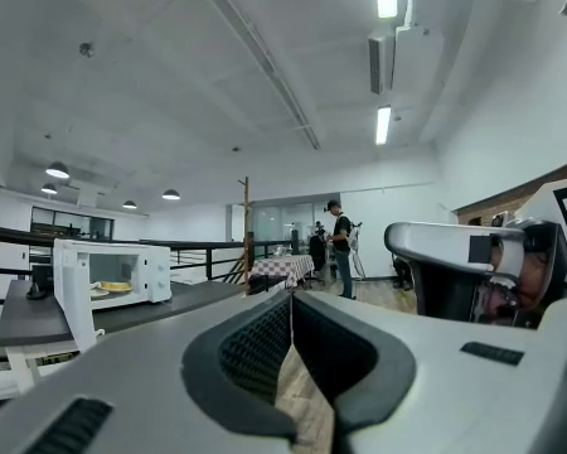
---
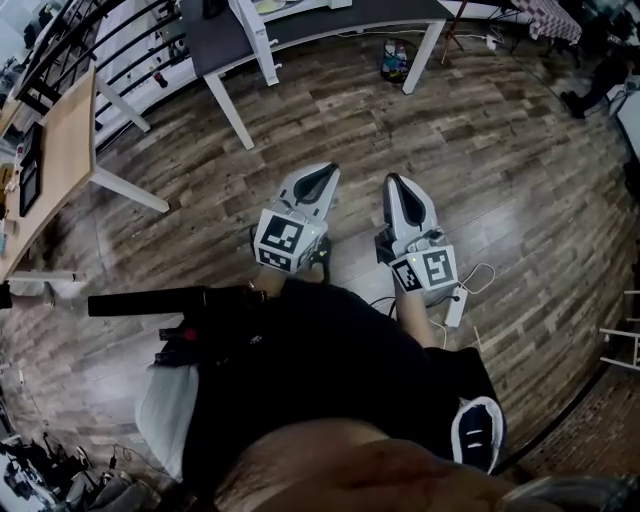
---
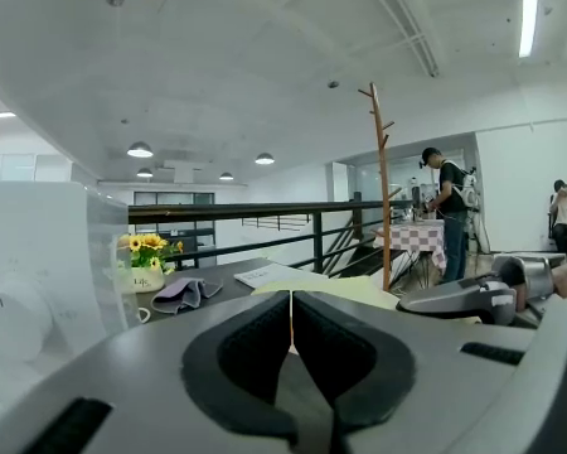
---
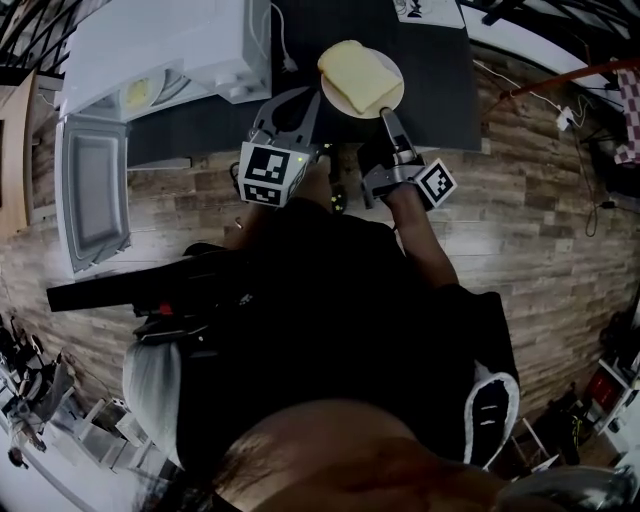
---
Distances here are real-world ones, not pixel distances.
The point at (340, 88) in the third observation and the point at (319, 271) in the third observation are 13 ft apart.
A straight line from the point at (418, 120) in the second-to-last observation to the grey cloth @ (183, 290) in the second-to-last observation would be 14 ft long.
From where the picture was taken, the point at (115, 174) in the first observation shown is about 16 ft away.
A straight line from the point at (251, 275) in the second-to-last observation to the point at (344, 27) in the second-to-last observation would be 11 ft long.
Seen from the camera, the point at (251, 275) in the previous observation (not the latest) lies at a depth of 2 ft.
